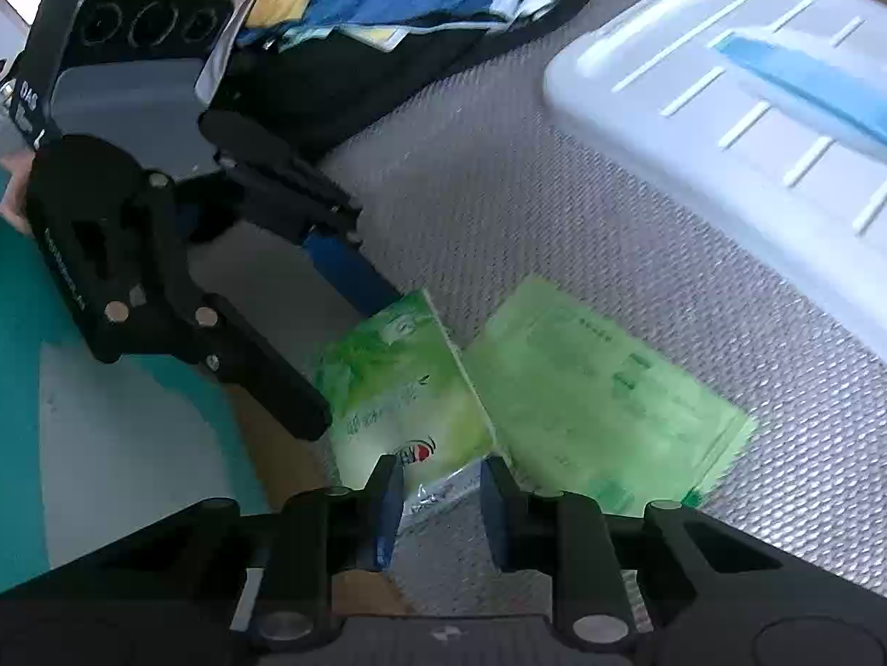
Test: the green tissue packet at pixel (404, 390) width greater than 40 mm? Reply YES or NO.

YES

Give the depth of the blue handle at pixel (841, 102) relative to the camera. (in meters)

0.168 m

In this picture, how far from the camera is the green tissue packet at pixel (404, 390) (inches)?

7.1 in

